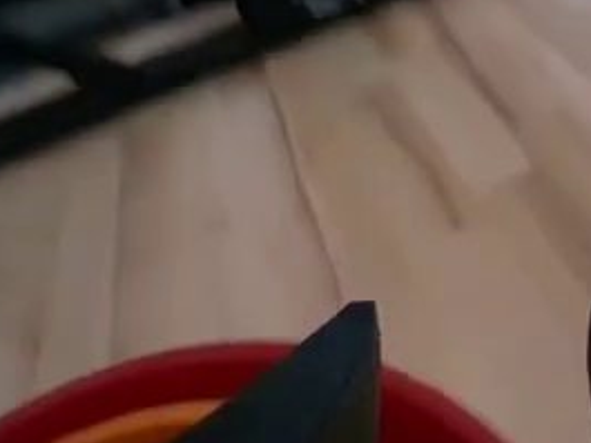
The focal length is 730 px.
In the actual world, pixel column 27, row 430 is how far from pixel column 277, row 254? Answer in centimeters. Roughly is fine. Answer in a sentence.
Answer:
The straight-line distance between pixel column 27, row 430 and pixel column 277, row 254 is 20 centimeters.
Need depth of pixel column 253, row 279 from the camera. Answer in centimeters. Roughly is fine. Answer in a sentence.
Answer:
Pixel column 253, row 279 has a depth from the camera of 44 centimeters.
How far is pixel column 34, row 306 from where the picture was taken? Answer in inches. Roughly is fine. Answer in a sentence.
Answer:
Pixel column 34, row 306 is at a depth of 20 inches.
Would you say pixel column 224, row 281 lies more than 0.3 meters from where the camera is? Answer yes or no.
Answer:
Yes.
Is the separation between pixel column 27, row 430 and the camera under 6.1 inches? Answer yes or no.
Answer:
No.
